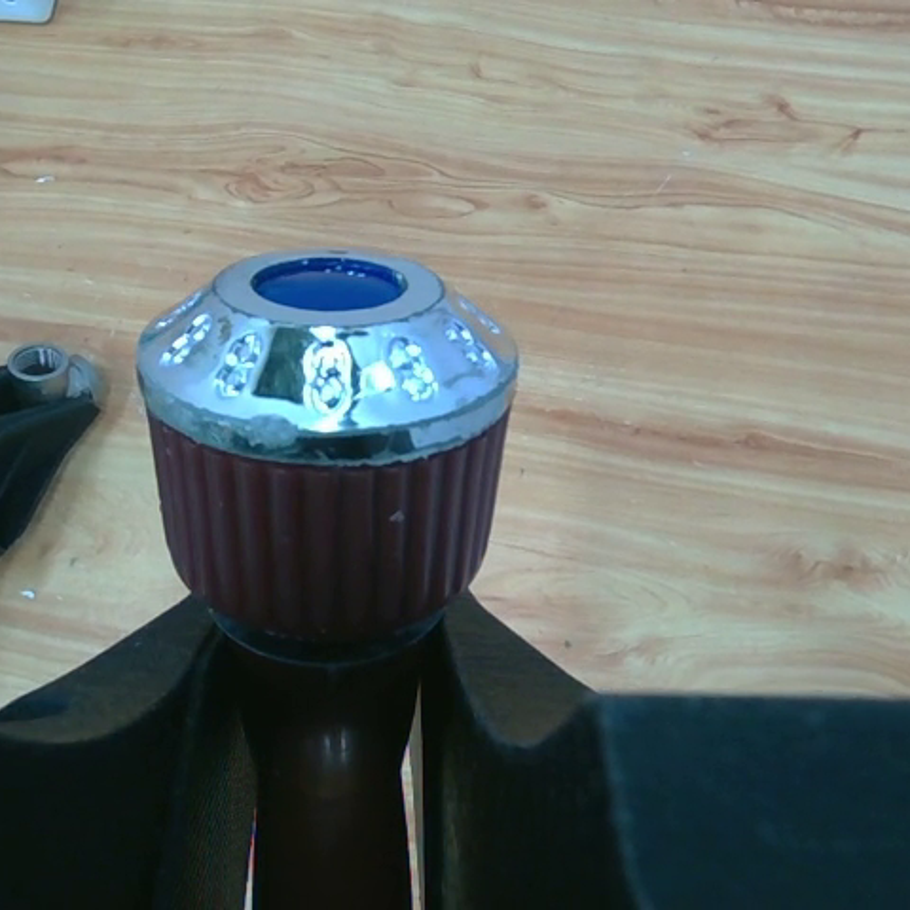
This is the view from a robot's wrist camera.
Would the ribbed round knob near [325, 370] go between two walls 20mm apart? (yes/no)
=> No.
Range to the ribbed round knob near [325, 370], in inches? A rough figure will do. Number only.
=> 3
